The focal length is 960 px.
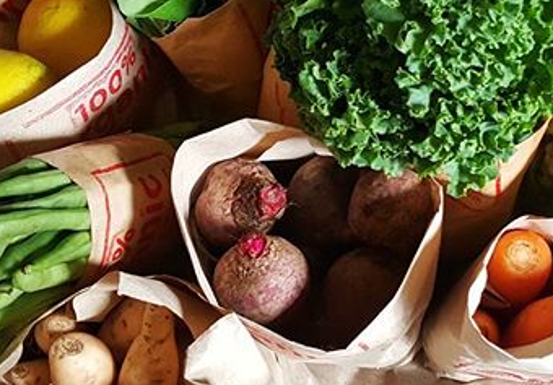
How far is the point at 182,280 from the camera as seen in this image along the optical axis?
2.86ft

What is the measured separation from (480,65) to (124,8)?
13.0 inches

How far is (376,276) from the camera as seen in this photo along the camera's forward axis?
2.64 ft

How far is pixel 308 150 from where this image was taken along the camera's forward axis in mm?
833

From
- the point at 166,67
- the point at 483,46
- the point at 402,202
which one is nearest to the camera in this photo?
the point at 483,46

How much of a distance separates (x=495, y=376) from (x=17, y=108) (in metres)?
0.47

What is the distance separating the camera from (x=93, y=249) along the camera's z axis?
2.72 ft

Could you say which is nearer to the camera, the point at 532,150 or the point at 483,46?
the point at 483,46

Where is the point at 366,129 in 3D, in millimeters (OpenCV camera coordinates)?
(68, -48, 720)

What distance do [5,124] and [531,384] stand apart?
1.63ft

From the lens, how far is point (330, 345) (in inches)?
32.9

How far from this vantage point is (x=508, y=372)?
2.51ft

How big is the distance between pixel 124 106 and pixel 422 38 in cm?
36

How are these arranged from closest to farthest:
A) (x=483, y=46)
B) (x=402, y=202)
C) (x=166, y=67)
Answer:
(x=483, y=46), (x=402, y=202), (x=166, y=67)

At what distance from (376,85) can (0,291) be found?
35 centimetres

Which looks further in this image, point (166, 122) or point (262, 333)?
point (166, 122)

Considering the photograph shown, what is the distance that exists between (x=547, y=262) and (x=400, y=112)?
0.64ft

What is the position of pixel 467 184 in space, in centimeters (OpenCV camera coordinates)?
(15, -1, 74)

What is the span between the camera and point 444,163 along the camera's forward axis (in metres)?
0.72

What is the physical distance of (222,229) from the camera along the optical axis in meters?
0.81

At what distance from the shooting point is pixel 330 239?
0.87 metres

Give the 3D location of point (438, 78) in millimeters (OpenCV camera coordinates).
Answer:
(115, -81, 677)
